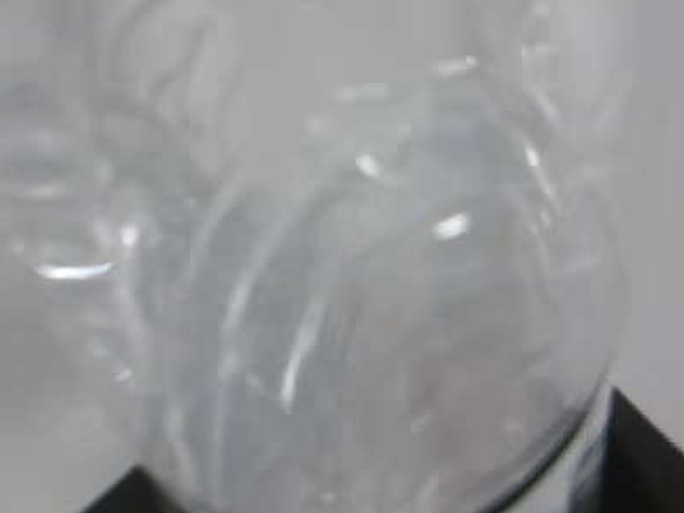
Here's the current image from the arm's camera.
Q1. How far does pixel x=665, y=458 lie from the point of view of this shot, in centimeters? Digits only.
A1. 8.9

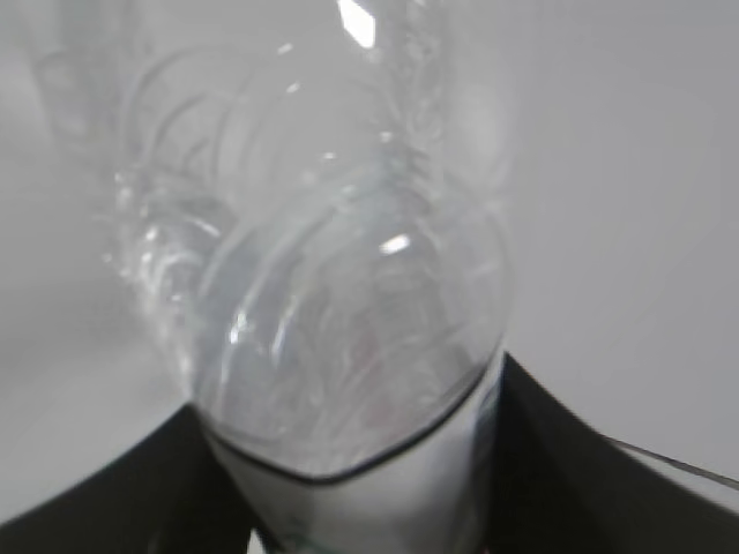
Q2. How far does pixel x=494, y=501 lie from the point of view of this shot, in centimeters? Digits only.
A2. 9.6

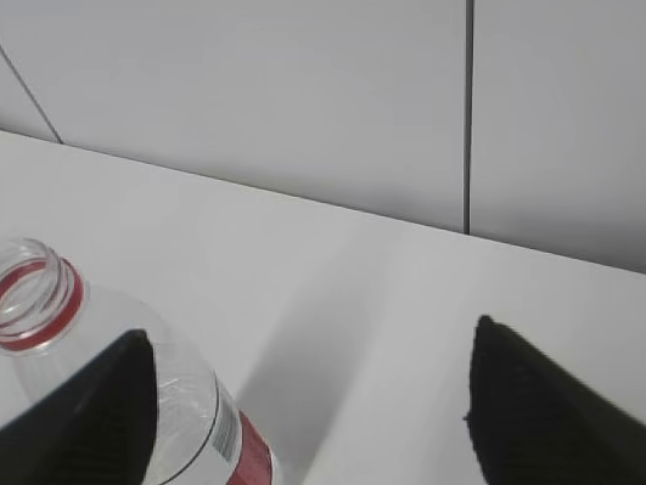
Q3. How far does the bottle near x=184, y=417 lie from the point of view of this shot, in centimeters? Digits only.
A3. 22.8

